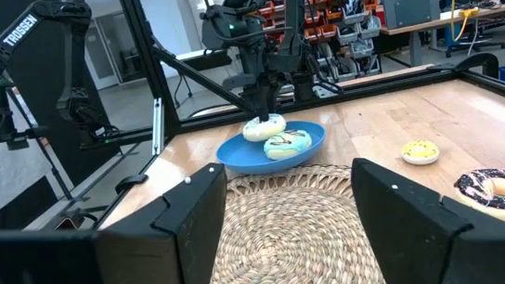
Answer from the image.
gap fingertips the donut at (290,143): 37.9 centimeters
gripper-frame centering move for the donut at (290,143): 3.4 centimeters to the right, 15.0 centimeters down
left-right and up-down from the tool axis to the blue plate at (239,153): 5.1 centimeters to the left, 19.4 centimeters down
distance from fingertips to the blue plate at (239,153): 44.4 centimeters
